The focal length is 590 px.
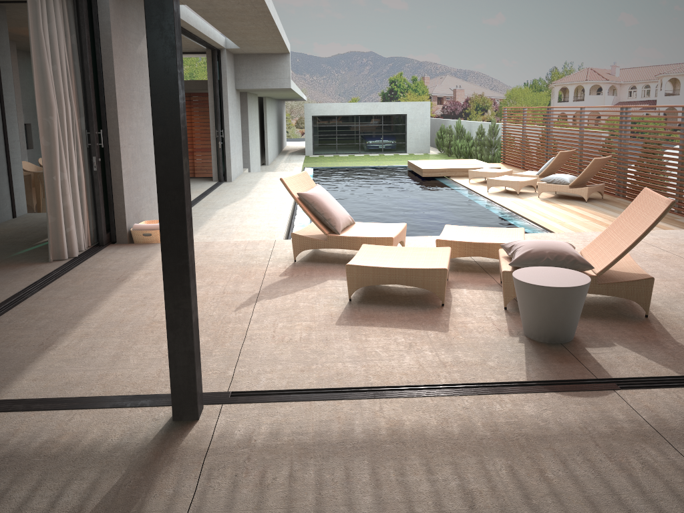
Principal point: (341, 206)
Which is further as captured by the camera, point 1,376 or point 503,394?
point 1,376

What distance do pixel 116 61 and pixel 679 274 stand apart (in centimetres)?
599

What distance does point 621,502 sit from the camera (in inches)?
85.8

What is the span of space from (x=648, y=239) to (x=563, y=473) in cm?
487

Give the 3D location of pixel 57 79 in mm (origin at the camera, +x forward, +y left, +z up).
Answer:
(5868, 2832, 1264)

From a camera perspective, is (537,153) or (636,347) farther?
(537,153)

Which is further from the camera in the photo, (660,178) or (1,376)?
(660,178)

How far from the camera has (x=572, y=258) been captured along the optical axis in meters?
4.23

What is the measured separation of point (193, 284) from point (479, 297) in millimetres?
2585

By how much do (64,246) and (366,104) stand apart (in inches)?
1053

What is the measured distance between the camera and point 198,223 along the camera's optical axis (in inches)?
373

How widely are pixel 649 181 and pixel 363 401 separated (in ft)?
29.8

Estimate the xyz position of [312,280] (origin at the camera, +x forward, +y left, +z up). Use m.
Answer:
(5.16, 0.26, -0.64)

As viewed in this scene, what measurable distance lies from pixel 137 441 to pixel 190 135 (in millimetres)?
17252

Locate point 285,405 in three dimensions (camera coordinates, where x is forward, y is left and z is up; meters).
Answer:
(2.94, 0.28, -0.99)

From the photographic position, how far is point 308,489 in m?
2.29

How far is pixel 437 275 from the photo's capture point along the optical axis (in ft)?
14.4

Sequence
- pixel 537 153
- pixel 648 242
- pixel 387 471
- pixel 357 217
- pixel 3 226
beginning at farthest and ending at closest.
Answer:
pixel 537 153 → pixel 357 217 → pixel 3 226 → pixel 648 242 → pixel 387 471

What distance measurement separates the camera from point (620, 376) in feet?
10.6

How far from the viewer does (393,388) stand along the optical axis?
10.1ft

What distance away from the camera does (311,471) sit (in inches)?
94.6

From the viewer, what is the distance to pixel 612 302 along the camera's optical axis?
4.45m

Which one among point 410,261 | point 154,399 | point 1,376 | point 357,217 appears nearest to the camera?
point 154,399
